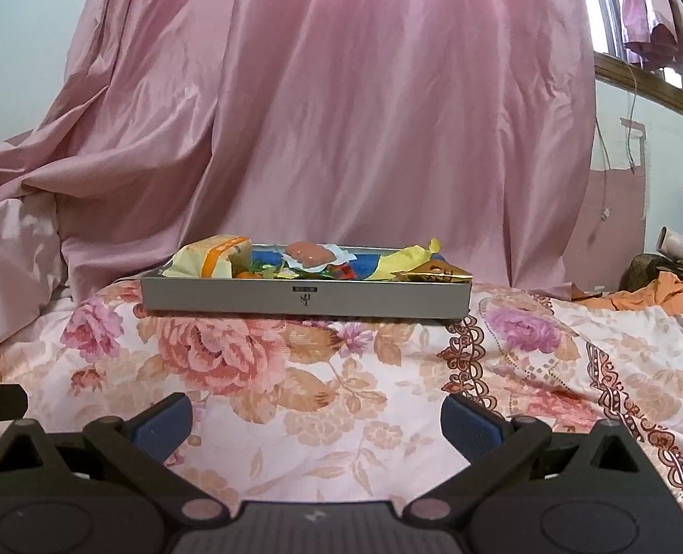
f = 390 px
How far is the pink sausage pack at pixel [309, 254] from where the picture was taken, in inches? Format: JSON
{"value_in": 15.5}
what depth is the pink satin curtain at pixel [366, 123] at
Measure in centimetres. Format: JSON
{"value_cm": 61.6}
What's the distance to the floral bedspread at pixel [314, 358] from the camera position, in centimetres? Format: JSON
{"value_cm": 38.3}
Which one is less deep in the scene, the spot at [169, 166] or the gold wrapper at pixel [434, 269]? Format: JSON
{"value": "gold wrapper at pixel [434, 269]"}
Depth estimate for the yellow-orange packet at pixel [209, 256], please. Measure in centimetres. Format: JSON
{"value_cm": 38.9}
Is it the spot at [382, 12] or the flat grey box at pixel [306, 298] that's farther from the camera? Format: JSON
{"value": "spot at [382, 12]"}
